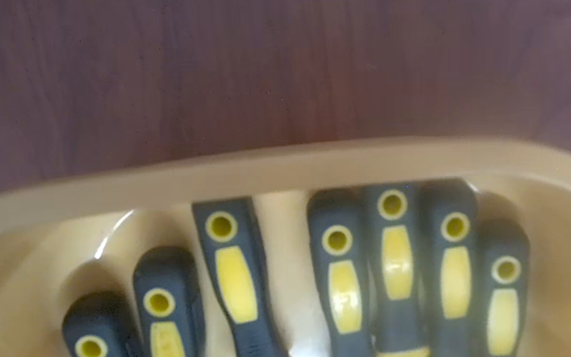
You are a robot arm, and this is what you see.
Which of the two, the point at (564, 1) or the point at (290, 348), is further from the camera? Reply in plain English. My answer is the point at (290, 348).
